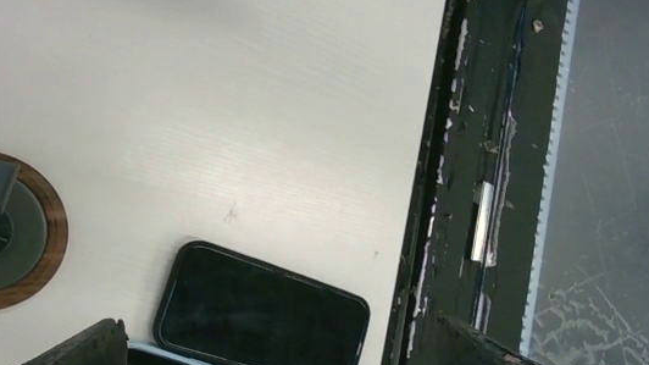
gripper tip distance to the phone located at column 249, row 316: 0.213 m
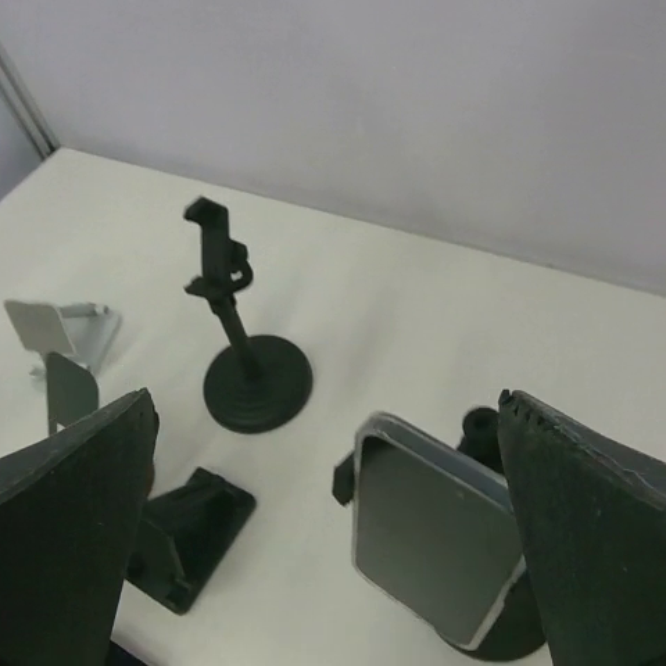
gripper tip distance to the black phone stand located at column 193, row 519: 0.384 m
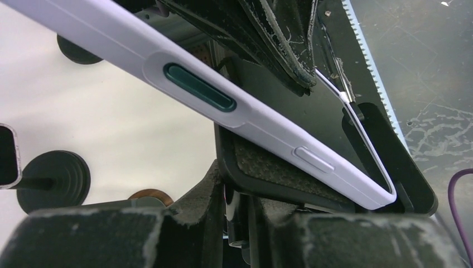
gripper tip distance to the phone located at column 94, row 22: 0.107 m
